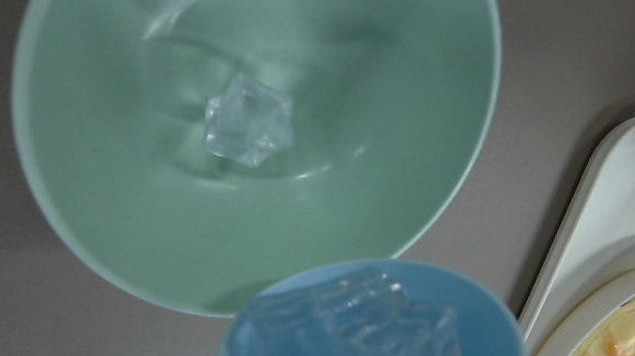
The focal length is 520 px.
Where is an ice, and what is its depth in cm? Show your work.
Location: (248, 119)
Endpoints: (231, 159), (268, 87)
Span in the image = sqrt((268 - 231)^2 + (159 - 87)^2) = 81 px
Actual span ≈ 3.2 cm
Depth = focal length * actual span / span in the image = 520 * 3.2 / 81 = 20.5 cm
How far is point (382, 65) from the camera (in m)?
0.194
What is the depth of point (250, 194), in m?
0.209
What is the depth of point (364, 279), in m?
0.157
